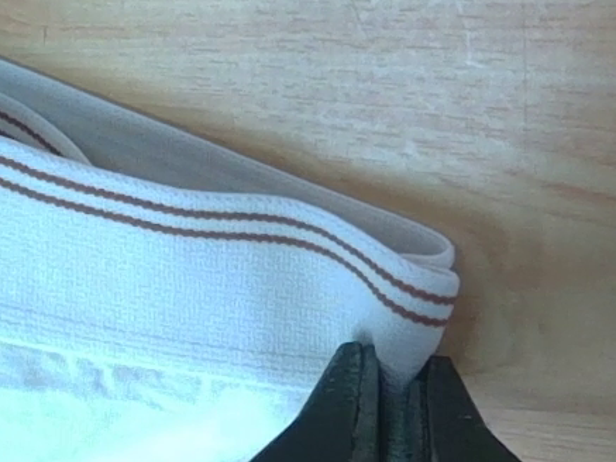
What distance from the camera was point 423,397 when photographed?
4.67 inches

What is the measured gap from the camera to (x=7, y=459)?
7.41 inches

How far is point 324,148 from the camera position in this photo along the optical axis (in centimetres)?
14.5

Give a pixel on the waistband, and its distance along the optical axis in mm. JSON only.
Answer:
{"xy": [69, 209], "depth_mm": 158}

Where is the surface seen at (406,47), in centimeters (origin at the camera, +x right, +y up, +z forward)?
(1.5, 2.6, 13.2)

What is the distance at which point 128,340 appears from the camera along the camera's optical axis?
16.2 centimetres

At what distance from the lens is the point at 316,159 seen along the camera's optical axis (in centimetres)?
14.6

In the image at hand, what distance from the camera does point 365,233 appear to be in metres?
0.141

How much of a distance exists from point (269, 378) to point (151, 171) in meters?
0.041

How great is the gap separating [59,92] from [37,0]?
0.60 inches

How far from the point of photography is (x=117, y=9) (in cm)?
15.1

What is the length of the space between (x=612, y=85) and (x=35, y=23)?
3.77 inches

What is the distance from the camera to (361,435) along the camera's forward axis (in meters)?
0.103

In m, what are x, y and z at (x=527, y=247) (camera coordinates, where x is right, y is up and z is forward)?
(0.034, -0.002, 0.135)
